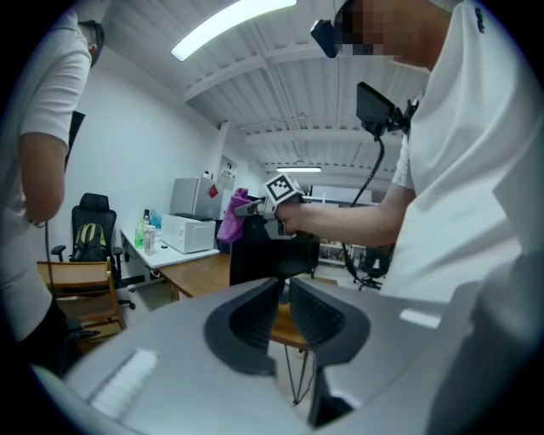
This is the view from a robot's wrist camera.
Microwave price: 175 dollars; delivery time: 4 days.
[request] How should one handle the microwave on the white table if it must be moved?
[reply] Unplug it and lift with both hands.
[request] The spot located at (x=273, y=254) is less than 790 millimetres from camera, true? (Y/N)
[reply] Y.
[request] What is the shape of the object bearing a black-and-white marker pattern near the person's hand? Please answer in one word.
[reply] Cube
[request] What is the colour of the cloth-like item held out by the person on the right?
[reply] Purple
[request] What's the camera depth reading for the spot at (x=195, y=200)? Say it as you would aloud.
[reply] One thousand three hundred eighteen millimetres.
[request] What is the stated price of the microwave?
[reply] The stated price of the microwave is 175 dollars.
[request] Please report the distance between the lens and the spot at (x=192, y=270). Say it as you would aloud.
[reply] Six hundred thirty-seven millimetres.
